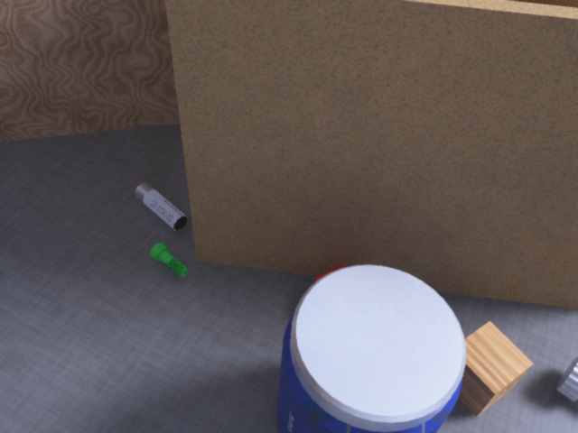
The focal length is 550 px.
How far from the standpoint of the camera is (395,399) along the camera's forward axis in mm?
235

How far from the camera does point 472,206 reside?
33.8 cm

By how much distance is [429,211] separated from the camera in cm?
34.6

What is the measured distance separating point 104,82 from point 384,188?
0.890 ft

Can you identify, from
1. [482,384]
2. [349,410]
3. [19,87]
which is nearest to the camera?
[349,410]

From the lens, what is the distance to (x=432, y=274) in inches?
15.54

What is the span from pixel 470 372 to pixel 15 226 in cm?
34.7

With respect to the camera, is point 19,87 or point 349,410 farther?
point 19,87

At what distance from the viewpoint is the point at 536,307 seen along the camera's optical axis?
1.329ft

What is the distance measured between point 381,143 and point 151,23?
0.776 ft

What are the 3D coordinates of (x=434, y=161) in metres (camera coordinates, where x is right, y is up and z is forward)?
(0.084, 0.031, 0.315)

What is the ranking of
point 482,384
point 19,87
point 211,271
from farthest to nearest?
point 19,87
point 211,271
point 482,384

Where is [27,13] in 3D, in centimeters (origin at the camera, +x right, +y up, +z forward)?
(-19.5, 15.2, 41.1)

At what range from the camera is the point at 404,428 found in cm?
23.7

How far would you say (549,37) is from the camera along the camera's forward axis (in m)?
0.25

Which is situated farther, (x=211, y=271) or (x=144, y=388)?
(x=211, y=271)

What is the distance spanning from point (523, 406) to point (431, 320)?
14.5cm

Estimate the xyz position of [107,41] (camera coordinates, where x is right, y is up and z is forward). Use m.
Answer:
(-0.146, 0.140, 0.442)

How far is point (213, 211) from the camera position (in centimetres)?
37.0

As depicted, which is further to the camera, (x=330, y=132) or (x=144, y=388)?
(x=144, y=388)

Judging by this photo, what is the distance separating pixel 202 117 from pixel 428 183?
13.8cm

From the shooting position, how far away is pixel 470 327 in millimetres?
391

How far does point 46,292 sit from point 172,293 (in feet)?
0.29
